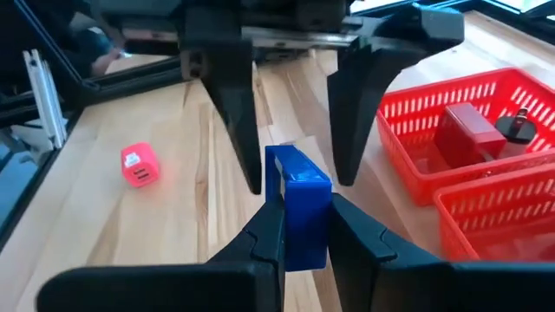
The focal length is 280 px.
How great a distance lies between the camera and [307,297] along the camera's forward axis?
0.218 meters

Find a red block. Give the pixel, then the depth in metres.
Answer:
[469, 130], 0.246 metres

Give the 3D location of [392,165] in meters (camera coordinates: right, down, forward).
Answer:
(0.116, 0.010, 0.295)

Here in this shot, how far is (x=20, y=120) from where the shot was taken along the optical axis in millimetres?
504

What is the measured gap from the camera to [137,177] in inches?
12.80

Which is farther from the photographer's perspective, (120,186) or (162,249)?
(120,186)

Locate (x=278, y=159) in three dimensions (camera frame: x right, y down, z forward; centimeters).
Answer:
(-0.2, 0.2, 12.2)

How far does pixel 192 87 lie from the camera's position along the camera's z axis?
1.592 ft

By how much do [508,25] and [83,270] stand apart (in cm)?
62.1

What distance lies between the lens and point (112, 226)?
301mm

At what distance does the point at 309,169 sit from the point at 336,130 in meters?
0.073

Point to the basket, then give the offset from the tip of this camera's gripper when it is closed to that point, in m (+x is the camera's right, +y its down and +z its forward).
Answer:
(469,148), offset (0.155, -0.025, 0.137)

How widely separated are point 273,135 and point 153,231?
0.176 m

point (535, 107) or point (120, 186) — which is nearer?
point (535, 107)

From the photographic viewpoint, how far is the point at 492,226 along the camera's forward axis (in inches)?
8.88

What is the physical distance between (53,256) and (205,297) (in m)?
0.347

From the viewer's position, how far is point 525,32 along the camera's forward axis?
0.431m

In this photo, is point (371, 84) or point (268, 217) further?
point (371, 84)

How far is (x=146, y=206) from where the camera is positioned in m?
0.313
